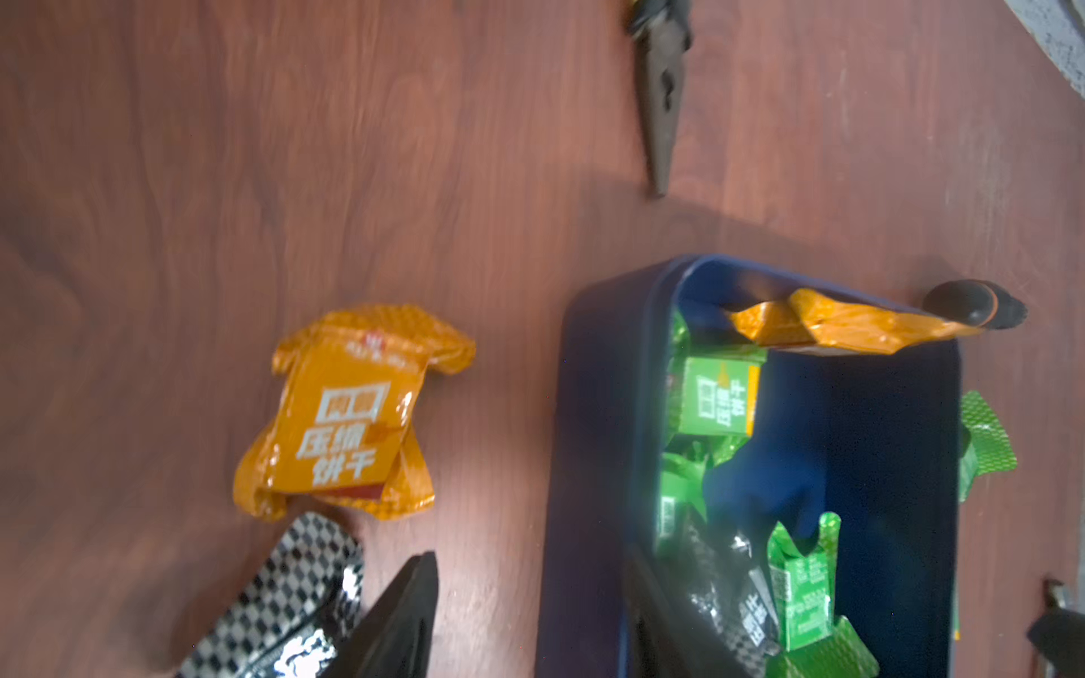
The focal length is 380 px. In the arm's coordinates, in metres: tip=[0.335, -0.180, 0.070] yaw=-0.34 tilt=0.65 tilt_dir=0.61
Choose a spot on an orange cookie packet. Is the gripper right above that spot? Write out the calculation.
Orange cookie packet: at (337, 450)
Going straight down, the gripper lands at: (477, 494)
Gap right in the picture ≈ -0.047 m
Gap up in the picture ≈ 0.024 m
Picture right, in the arm's axes = (cos(yaw), sin(yaw)) = (cos(-0.34), sin(-0.34)) = (0.943, -0.333)
Picture up, in the arm's axes = (-sin(yaw), cos(yaw)) = (0.333, 0.943)
Move = gap right · picture right + gap up · picture up = -0.047 · (0.943, -0.333) + 0.024 · (0.333, 0.943) = (-0.036, 0.038) m
Target = tip + move = (0.335, -0.180) + (-0.036, 0.038) = (0.299, -0.142) m
Distance to move = √((-0.036)² + 0.038²) = 0.052 m
Lined up (within 0.02 m)? 0.052 ≥ 0.02, so no
